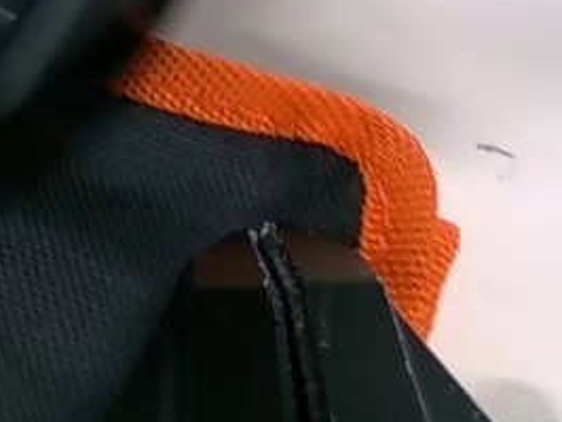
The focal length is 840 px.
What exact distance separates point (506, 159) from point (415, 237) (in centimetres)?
2.6

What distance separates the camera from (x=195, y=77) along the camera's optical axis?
113 millimetres

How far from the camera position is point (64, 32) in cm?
9.0

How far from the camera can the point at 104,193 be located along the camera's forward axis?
0.103 m

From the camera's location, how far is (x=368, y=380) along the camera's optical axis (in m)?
0.067

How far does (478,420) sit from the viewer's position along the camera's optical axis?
7.0cm

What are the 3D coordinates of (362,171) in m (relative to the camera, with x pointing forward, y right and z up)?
(0.112, 0.011, 0.005)

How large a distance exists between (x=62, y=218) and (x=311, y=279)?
36 mm

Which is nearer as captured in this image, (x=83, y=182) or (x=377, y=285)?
(x=377, y=285)

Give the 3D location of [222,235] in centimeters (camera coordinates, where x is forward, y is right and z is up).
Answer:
(10.4, -0.7, -0.3)

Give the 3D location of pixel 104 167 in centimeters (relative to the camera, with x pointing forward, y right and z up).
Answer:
(10.5, -2.3, 0.6)

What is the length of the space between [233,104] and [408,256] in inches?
1.20

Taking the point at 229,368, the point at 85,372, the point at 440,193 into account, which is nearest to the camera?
the point at 229,368

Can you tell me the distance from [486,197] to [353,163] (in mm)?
22

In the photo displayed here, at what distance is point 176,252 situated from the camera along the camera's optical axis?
0.335 ft

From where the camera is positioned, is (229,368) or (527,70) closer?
(229,368)

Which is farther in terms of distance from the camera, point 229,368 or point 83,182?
point 83,182

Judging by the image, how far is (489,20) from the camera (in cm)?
14.3

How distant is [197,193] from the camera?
10.6 centimetres

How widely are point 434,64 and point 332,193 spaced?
3.6cm

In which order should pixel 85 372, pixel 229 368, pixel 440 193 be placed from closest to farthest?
pixel 229 368 < pixel 85 372 < pixel 440 193

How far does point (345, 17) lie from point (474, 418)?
0.264 feet

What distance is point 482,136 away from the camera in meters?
0.128
